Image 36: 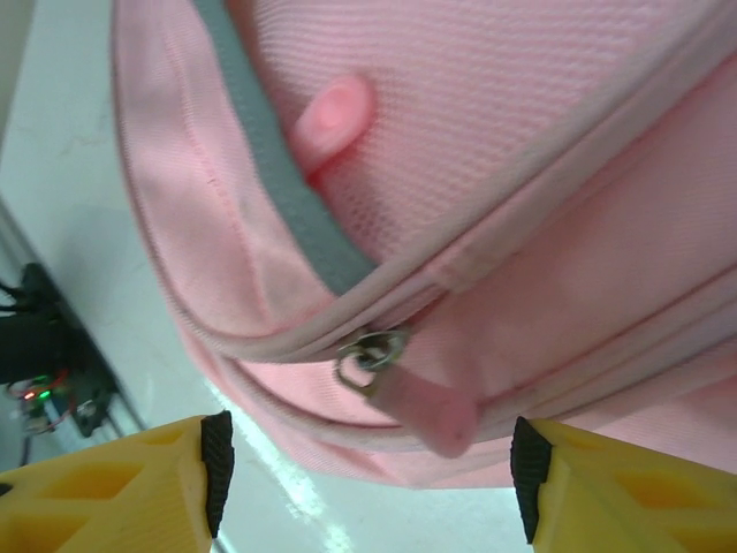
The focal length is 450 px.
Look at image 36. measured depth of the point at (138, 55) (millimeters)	174
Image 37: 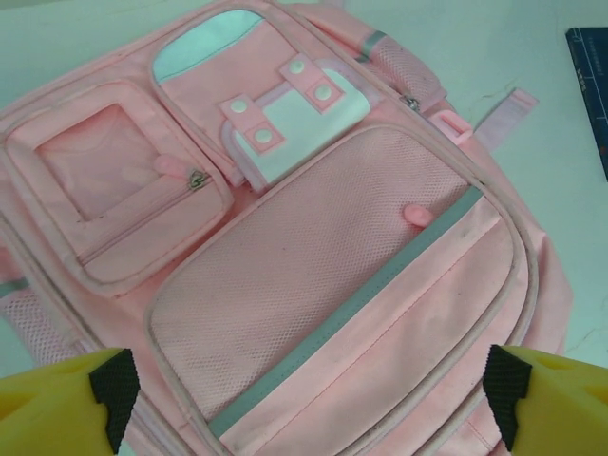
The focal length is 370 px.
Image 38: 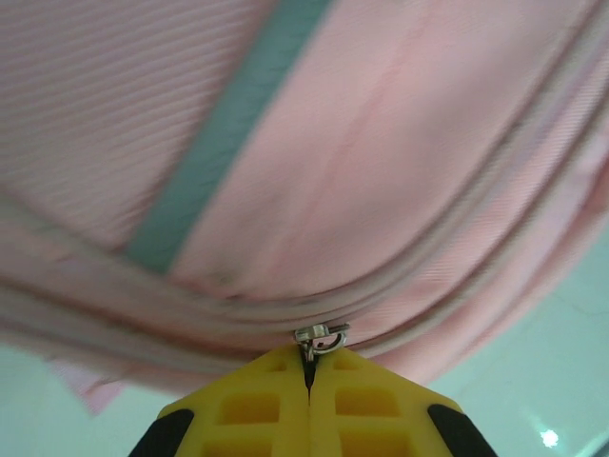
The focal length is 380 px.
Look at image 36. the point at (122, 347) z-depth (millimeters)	389
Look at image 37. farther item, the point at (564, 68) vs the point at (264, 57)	point at (564, 68)
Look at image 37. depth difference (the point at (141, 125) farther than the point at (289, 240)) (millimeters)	64
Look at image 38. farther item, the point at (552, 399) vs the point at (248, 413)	point at (552, 399)
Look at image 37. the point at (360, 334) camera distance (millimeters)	209
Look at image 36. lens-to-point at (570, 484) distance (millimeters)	69
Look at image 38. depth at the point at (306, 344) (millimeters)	88
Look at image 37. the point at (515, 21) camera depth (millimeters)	422
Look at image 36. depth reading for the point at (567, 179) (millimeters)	87
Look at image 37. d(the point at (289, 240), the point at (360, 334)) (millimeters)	72
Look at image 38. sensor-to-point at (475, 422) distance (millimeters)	219
